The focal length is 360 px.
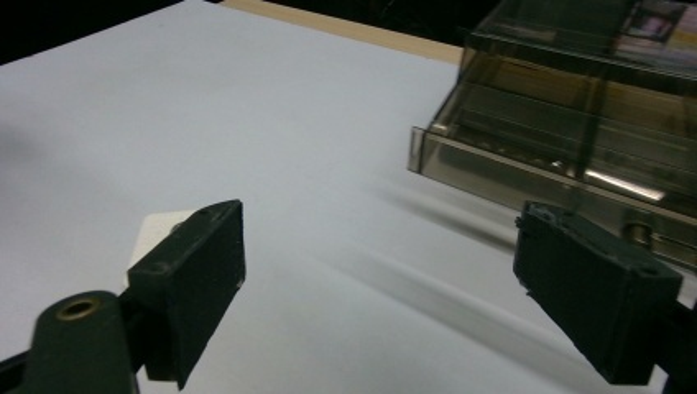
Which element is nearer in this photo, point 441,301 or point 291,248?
point 441,301

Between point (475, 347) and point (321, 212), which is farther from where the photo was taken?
point (321, 212)

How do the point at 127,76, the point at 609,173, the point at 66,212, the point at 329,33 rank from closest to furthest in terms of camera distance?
1. the point at 609,173
2. the point at 66,212
3. the point at 127,76
4. the point at 329,33

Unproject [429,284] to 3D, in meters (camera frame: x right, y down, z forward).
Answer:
(0.050, 0.054, 0.216)

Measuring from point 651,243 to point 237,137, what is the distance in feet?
0.946

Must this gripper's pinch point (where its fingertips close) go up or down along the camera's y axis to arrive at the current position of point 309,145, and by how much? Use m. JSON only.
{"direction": "up", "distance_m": 0.051}

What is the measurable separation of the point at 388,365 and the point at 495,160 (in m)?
0.116

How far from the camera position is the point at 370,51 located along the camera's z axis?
433 millimetres

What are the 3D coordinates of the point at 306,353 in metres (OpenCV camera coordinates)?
(-0.022, 0.083, 0.188)

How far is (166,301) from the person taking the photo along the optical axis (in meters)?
0.062

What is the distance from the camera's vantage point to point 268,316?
202 mm

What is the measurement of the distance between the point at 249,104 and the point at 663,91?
313 millimetres

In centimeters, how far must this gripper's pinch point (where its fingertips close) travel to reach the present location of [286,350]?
11.5

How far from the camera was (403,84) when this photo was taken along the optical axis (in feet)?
1.238

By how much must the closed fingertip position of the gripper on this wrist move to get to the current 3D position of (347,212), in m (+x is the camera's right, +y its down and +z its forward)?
(-0.009, 0.005, 0.143)

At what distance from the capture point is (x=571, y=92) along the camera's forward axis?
0.688 feet

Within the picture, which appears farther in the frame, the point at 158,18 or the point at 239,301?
the point at 158,18

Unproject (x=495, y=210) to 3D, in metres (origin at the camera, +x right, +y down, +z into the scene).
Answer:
(0.106, 0.010, 0.256)

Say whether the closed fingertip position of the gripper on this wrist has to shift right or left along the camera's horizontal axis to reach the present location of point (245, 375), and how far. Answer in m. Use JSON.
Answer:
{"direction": "left", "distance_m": 0.061}

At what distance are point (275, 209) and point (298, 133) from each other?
0.091m

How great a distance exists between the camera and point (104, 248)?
0.765 feet

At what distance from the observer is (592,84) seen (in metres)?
0.204

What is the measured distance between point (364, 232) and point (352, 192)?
0.123 feet

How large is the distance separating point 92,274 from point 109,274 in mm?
10

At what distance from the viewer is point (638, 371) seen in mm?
65

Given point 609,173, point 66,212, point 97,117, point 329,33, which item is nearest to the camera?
point 609,173

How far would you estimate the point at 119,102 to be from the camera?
35.5 cm
